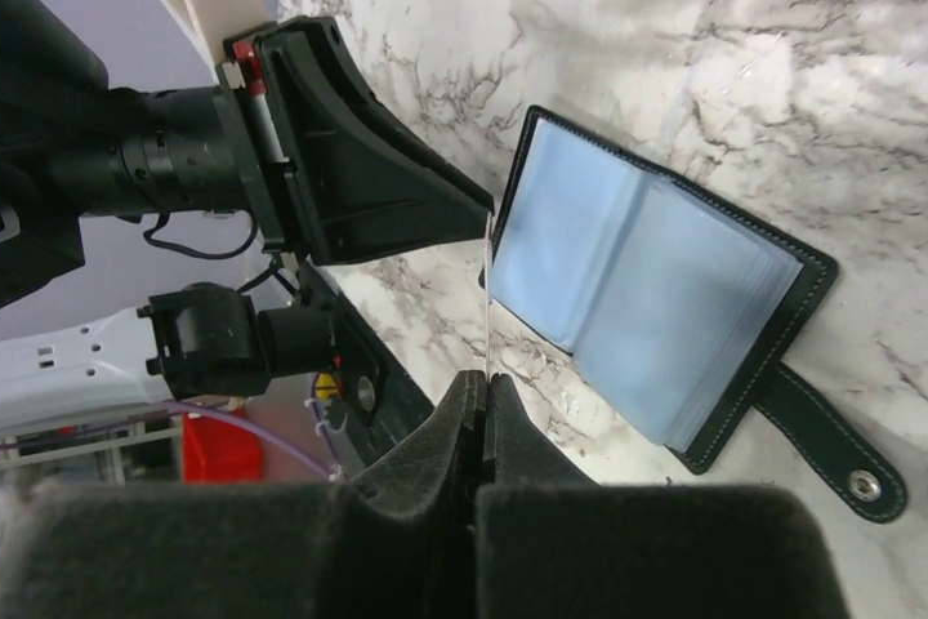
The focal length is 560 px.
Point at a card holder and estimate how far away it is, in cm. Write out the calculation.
Pixel: (603, 263)
Opposite edges: (647, 435), (763, 222)
Span in the image = sqrt((763 - 647)^2 + (435 - 222)^2) = 243 px
Physical span ≈ 9.9 cm
Distance = focal length * physical span / span in the image = 560 * 9.9 / 243 = 22.8 cm
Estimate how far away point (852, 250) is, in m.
0.18
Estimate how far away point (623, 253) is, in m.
0.24
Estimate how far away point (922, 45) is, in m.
0.16
